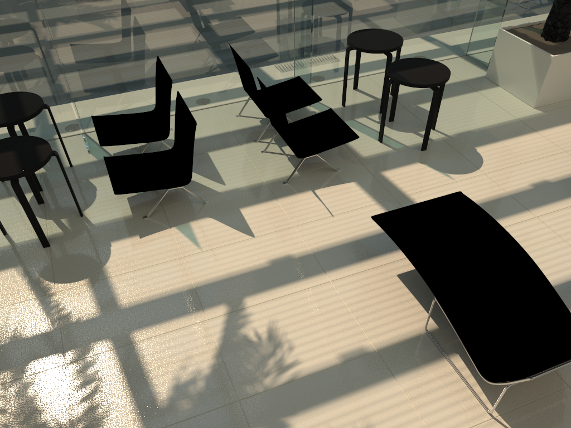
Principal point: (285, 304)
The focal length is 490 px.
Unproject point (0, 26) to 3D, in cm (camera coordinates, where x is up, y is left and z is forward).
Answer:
(284, 291, 496)

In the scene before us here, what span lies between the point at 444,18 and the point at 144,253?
5.50 metres

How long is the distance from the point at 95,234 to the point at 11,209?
1.07 metres

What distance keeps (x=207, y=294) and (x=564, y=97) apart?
5492 mm

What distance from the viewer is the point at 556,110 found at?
20.5 ft

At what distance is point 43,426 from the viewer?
3401mm

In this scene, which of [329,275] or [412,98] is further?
[412,98]

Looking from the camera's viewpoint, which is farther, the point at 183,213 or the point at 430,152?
the point at 430,152

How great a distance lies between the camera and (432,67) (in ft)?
17.6

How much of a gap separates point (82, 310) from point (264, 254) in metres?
1.66

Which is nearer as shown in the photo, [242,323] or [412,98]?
[242,323]

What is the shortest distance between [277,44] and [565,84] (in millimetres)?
3716

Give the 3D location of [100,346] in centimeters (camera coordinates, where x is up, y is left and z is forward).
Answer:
(-34, 147, 385)

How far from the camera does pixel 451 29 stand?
699 centimetres

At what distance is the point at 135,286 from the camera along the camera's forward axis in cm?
429

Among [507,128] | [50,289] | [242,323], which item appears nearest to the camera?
[242,323]

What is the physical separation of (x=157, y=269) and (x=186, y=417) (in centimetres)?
156

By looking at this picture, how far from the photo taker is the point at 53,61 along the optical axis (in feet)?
17.6

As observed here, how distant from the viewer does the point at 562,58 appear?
19.3ft

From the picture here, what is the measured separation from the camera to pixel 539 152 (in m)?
5.61

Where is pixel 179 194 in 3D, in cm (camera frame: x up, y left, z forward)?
(117, 113, 517)

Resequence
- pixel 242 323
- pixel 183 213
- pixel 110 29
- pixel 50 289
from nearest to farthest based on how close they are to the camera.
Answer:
pixel 242 323 → pixel 50 289 → pixel 183 213 → pixel 110 29

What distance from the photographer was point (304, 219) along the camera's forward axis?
4.87 m
